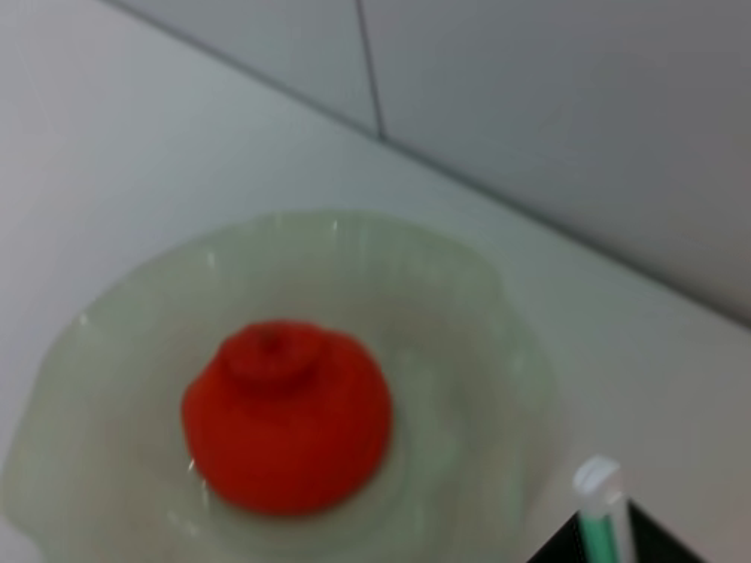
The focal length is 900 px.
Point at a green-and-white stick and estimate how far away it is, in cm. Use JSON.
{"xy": [601, 505], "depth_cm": 25.8}
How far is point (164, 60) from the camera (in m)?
0.65
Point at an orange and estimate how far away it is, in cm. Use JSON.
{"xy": [288, 416], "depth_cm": 36.4}
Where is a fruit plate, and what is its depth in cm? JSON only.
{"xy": [447, 268], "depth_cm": 42.6}
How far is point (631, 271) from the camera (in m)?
0.48
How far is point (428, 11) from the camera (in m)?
0.47
